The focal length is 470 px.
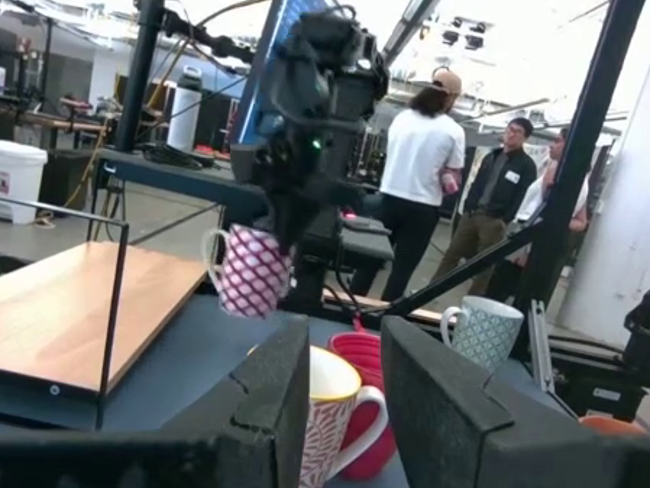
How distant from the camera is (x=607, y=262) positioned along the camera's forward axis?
3.345m

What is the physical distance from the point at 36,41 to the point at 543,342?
177.88 inches

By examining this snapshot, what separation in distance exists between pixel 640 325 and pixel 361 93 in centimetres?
54.4

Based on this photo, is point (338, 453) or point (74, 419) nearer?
point (338, 453)

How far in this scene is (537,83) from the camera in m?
4.077

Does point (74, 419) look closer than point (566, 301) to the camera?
Yes

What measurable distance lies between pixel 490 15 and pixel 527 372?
13.554 ft

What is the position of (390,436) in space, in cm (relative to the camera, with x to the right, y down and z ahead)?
(5.7, 16.8, 40.7)

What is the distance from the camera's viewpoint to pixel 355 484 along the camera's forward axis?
389 mm

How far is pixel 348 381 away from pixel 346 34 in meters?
0.365

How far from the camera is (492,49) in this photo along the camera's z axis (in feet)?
13.521

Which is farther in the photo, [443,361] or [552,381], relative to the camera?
[552,381]

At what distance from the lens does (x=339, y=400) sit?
1.032ft

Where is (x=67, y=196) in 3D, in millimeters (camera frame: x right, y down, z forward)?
(-1952, -363, 3457)

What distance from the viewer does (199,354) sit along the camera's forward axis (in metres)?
0.544

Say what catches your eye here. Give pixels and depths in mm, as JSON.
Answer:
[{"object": "wooden shelf", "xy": [39, 314], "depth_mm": 448}]

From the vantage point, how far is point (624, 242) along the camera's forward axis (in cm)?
327.4

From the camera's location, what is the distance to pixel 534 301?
73.6 centimetres
